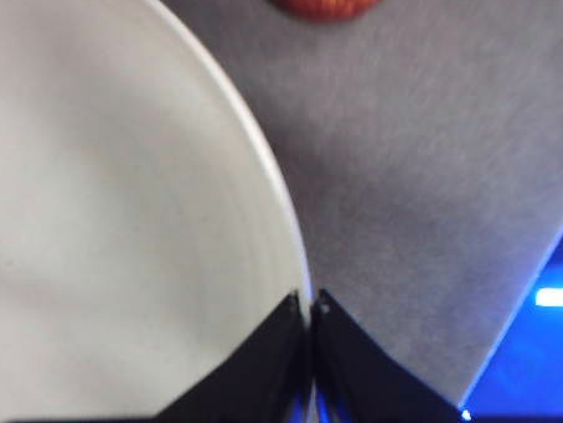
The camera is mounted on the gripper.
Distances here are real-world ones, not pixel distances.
1. Quick check: how far is point column 125, row 71 from point column 51, row 416?
Around 11.8 centimeters, point to point.
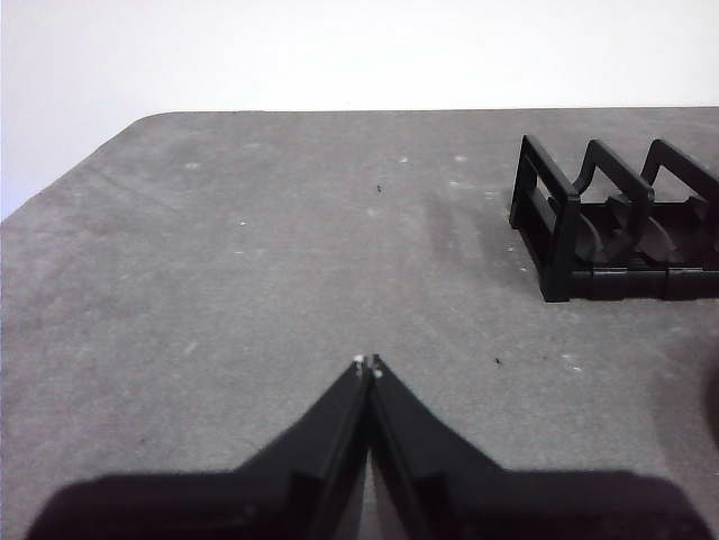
2. Quick check: how far is point column 411, row 246 from point column 329, row 384?
Around 16.5 centimeters, point to point.
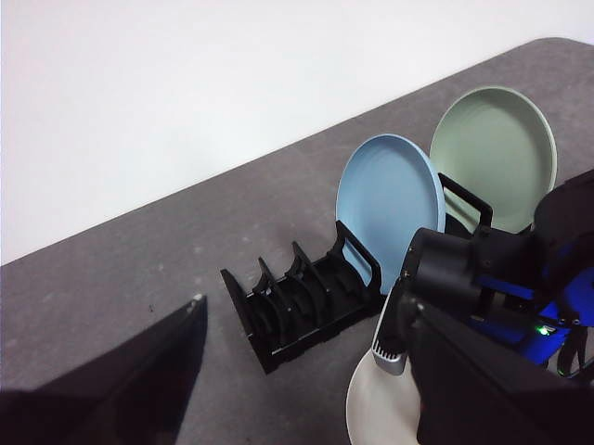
3. Quick check: how far is point column 288, row 240 from point column 338, row 63?
Around 40.9 centimeters, point to point.
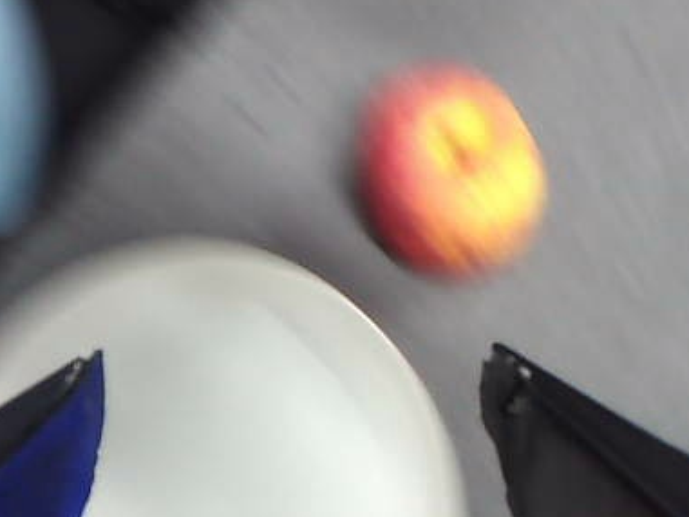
4. Quick check: how far is point column 245, row 422 from point column 187, row 46?
Around 19.8 centimeters, point to point.
